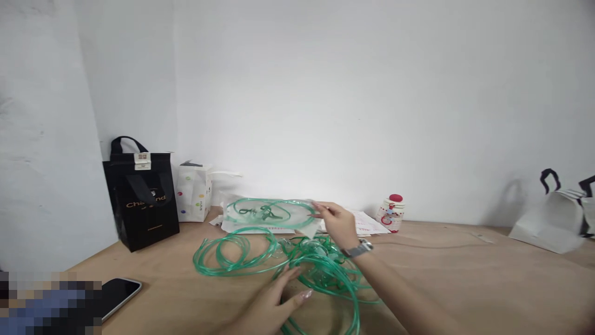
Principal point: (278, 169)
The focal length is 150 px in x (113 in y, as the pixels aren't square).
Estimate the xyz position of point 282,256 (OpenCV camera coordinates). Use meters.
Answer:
(0.010, 0.313, 0.395)

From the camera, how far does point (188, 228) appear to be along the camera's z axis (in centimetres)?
48.7

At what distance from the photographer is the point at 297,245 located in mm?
400

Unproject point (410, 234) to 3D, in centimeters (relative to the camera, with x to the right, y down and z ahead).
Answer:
(49.1, 32.6, 54.6)

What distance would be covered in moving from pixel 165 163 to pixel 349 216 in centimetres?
46.6

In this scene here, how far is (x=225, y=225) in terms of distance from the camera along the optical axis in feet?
1.557

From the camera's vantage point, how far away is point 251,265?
0.354m

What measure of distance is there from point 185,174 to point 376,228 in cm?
69.7

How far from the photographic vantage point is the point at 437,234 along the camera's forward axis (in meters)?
0.565

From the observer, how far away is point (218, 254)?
385 millimetres

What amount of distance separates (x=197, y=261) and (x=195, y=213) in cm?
20.0

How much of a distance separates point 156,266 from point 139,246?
95mm

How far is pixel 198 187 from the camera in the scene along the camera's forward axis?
496 millimetres

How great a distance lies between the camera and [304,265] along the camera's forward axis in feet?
1.207

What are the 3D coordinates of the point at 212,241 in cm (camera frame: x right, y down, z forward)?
(-18.4, 27.0, 40.8)

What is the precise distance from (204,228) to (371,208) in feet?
2.254

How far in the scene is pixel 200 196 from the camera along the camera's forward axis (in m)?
0.502
